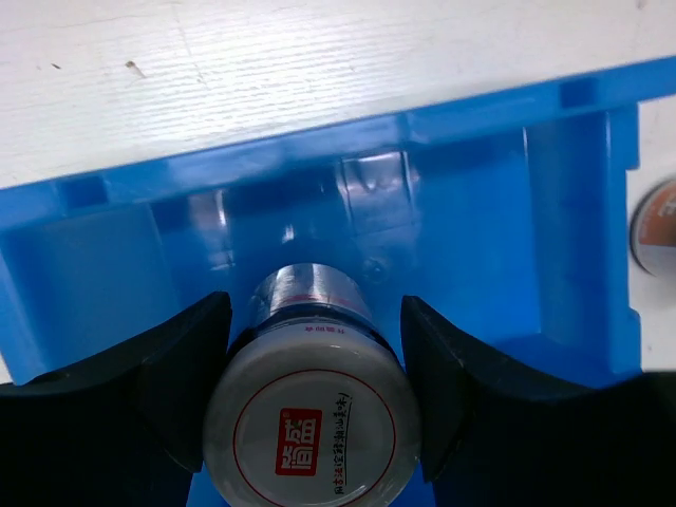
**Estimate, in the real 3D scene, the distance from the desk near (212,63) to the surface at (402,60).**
roughly 3.8 inches

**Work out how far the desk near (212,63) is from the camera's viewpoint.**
roughly 8.0 inches

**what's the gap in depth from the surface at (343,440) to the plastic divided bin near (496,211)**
roughly 5.4 inches

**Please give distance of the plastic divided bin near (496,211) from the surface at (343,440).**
roughly 7.0 inches

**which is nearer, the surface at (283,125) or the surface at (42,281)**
the surface at (42,281)

